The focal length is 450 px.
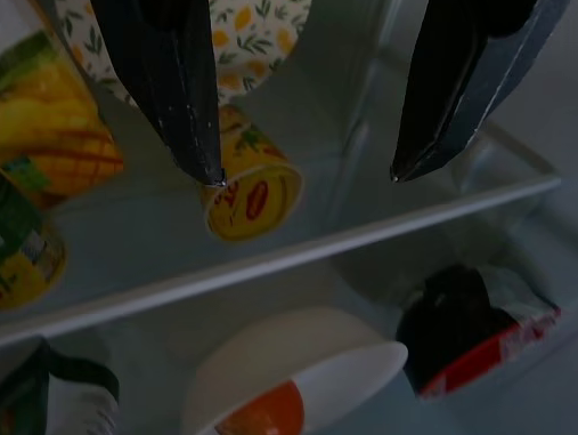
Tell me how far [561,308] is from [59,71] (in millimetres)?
301

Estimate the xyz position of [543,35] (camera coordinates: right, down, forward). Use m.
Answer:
(0.038, -0.027, 0.069)

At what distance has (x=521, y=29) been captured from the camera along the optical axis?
0.07m

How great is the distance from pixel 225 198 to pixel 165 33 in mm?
160

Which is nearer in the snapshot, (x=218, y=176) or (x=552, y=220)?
(x=218, y=176)

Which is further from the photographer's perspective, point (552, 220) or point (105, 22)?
point (552, 220)

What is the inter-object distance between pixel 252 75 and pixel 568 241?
0.21 metres

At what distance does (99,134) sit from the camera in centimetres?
21.5

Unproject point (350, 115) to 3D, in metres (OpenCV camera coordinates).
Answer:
(0.057, -0.095, 0.428)

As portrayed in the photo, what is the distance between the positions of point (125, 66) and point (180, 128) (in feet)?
0.04

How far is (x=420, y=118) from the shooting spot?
0.09 m

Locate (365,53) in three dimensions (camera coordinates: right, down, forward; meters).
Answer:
(0.066, -0.144, 0.399)

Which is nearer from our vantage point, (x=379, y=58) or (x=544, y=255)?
(x=544, y=255)

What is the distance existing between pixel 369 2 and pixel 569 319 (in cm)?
28.1

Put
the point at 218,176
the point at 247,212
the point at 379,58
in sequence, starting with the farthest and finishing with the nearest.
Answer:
1. the point at 379,58
2. the point at 247,212
3. the point at 218,176

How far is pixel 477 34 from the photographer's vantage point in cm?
7.0

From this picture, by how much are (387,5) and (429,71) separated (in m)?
0.32

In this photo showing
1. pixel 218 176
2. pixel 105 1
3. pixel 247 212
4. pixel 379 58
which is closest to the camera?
pixel 105 1

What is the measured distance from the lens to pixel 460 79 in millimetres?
75

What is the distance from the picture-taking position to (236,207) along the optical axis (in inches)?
9.30

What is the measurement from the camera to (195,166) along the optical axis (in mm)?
85

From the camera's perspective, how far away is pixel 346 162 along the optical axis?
1.459ft

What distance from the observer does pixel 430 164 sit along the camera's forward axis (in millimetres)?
95
